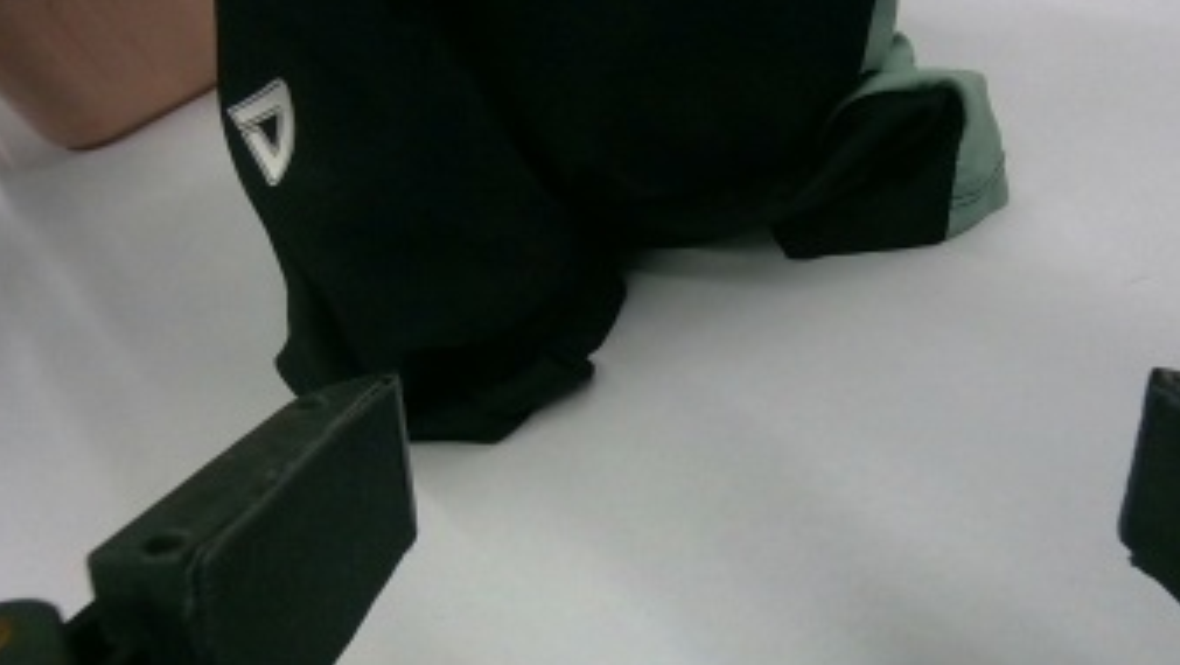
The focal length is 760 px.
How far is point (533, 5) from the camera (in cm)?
15.6
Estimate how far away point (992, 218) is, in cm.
21.5
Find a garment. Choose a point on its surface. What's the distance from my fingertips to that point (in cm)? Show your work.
Where the fingertips would meet: pixel (755, 390), depth ≈ 11.2 cm
Garment: pixel (481, 152), depth ≈ 16.6 cm
Ahead = object depth - fingertip depth = 16.6 - 11.2 = 5.4 cm
Right of the fingertips ≈ -5.6 cm
Down from the fingertips ≈ -4.9 cm
Distance = √(ahead² + right² + down²) = √(5.4² + (-5.6)² + (-4.9)²) = 9.2 cm
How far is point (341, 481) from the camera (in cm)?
7.7
